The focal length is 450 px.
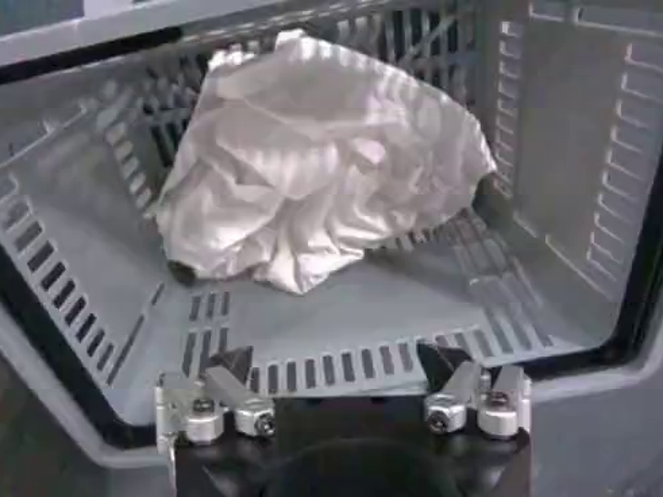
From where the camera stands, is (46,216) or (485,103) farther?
(485,103)

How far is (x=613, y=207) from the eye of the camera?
32.6 centimetres

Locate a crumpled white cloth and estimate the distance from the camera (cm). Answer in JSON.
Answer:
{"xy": [319, 155], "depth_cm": 35.9}

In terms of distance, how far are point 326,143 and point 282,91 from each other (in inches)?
2.08

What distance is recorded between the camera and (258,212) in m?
0.378

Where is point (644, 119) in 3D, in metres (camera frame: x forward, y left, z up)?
(0.283, -0.196, 0.081)

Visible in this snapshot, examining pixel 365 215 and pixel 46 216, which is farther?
pixel 365 215

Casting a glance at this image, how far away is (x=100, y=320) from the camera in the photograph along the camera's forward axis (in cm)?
34.5

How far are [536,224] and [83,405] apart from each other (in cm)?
41.4

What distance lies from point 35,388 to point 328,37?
36.6cm

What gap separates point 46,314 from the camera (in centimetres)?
28.2

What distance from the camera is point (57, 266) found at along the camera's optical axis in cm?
30.2

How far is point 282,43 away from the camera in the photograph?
345 millimetres

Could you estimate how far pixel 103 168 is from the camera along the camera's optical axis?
14.71 inches

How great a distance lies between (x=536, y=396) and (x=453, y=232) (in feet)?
0.621

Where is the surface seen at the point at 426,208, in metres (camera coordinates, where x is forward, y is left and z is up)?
(0.452, -0.094, 0.040)

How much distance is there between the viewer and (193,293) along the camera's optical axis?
444 millimetres
